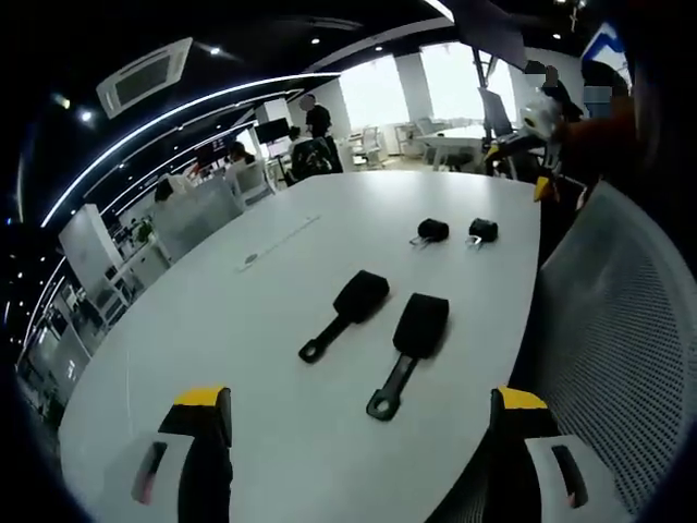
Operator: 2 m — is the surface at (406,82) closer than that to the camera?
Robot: nope
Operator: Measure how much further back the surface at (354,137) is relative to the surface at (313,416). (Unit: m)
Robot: 3.92 m
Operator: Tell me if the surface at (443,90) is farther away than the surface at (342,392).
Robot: yep
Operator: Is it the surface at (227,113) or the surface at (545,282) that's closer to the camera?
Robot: the surface at (545,282)
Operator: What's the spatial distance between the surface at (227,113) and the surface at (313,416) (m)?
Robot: 7.22 m
